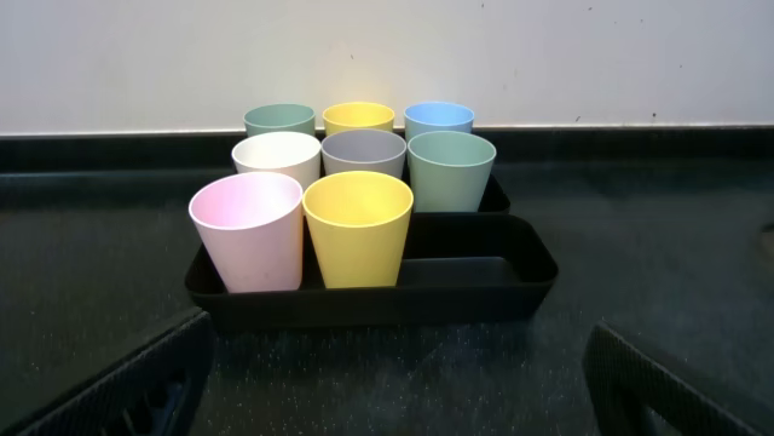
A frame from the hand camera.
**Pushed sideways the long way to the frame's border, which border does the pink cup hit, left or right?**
Right

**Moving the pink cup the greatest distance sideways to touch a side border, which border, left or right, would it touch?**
Right

